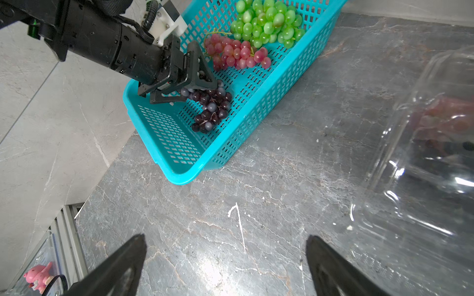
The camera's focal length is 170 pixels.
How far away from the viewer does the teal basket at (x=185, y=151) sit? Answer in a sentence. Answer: It's roughly 287 mm from the lens.
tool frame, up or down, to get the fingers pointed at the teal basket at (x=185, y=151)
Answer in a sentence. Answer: Move down.
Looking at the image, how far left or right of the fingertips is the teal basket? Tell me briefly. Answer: Best guess: 76 mm left.
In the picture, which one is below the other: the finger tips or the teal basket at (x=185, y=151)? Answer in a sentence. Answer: The finger tips appear below the teal basket at (x=185, y=151) in the picture.
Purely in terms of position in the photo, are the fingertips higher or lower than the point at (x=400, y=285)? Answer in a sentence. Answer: In the photo, the fingertips appear higher than the point at (x=400, y=285).
